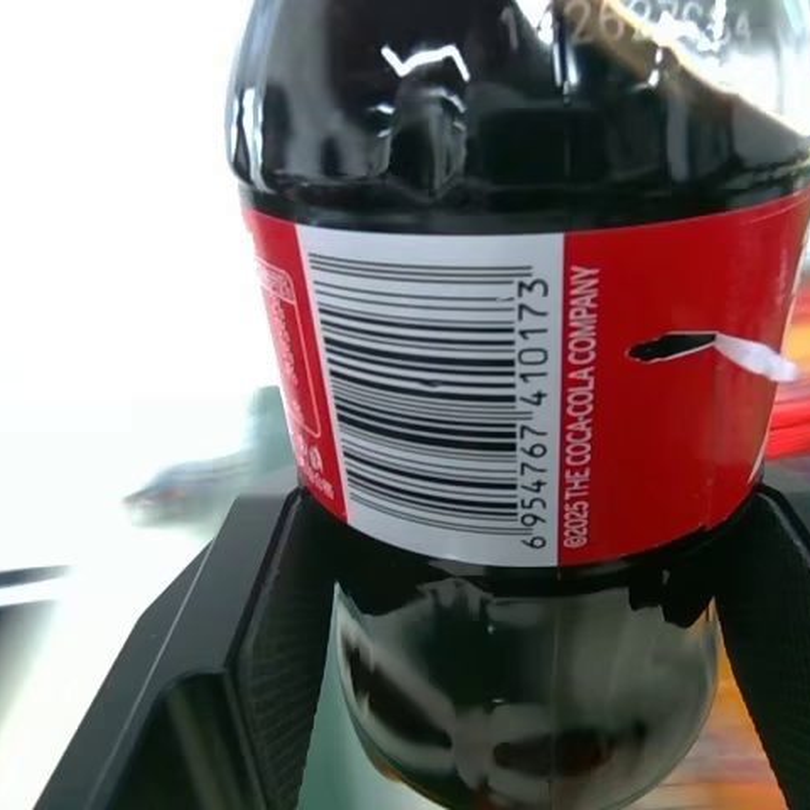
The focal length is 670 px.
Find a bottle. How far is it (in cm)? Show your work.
Location: (529, 569)
Edge pixels: (287, 405), (770, 405)
Span in the image = 770 − 287 = 483 px
Real span ≈ 5.0 cm
Distance = focal length × real span / span in the image = 670 × 5.0 / 483 = 6.9 cm
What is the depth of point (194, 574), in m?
0.069
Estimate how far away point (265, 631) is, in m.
0.064
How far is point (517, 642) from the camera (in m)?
0.071
